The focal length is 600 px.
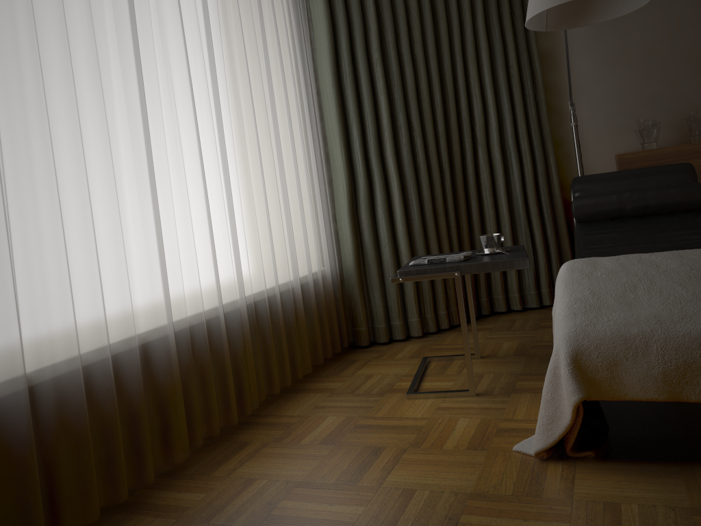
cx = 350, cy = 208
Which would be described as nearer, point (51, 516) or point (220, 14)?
point (51, 516)

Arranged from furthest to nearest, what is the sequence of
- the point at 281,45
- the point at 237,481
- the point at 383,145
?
the point at 383,145, the point at 281,45, the point at 237,481

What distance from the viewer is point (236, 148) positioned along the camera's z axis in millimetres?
2607

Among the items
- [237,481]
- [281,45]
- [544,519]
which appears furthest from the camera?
[281,45]

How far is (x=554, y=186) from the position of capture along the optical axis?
3880 mm

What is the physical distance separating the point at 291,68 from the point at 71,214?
5.27ft

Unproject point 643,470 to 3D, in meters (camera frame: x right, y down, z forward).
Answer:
(0.79, 0.70, 1.62)

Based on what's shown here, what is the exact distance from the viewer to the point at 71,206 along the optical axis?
1.76 meters

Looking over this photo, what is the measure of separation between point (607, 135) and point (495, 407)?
7.93 feet

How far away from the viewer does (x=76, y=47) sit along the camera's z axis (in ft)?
6.09

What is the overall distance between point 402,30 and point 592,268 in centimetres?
202

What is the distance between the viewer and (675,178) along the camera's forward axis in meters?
2.91

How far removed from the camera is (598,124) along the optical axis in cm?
399

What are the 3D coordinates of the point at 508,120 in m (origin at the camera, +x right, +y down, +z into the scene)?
(0.99, -0.55, 3.79)

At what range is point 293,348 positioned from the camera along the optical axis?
2797 millimetres

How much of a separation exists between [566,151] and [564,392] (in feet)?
8.74

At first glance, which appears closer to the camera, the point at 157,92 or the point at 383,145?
the point at 157,92

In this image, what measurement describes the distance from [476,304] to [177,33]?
2.37 m

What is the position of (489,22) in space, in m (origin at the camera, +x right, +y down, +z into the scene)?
(0.88, -1.17, 3.80)

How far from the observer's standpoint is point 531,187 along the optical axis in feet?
12.5

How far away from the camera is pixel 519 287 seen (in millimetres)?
3768

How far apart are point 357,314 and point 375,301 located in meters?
0.13
